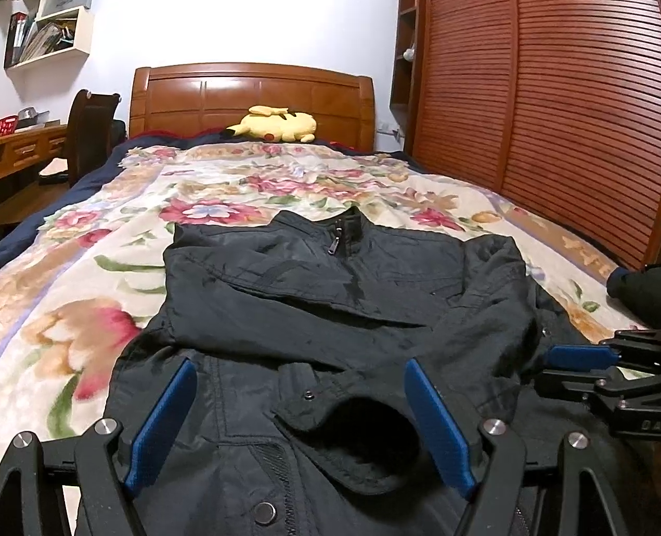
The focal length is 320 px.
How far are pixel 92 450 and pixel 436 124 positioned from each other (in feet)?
5.747

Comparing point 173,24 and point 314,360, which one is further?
point 173,24

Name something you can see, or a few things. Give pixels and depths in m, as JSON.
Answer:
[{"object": "wooden headboard", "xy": [251, 97], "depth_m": 1.591}, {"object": "yellow plush toy", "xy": [273, 125], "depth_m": 1.505}, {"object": "chair", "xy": [89, 134], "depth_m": 0.897}, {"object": "floral bedspread", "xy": [47, 305], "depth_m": 0.263}, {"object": "black zip jacket", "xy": [339, 295], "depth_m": 0.332}, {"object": "sleeve cuff", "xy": [355, 424], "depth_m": 0.182}]

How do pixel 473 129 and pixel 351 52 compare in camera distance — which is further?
pixel 351 52

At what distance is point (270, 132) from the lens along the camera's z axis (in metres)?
1.489

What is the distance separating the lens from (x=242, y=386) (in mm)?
226

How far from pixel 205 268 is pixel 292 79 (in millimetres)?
1721

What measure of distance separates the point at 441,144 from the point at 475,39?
0.588 meters

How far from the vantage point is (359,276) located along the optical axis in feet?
1.414

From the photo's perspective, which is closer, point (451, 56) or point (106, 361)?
point (106, 361)

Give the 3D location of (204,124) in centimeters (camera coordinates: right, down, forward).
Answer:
(-66.8, -79.1, 153.8)

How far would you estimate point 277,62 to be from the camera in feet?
5.327

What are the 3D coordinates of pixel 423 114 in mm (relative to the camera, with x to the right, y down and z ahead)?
(525, -842, 1580)

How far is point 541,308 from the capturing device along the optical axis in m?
0.350

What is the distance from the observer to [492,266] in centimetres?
33.8

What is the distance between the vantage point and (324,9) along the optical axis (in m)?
1.547

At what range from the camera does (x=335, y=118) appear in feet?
5.901

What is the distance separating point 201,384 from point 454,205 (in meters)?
0.823
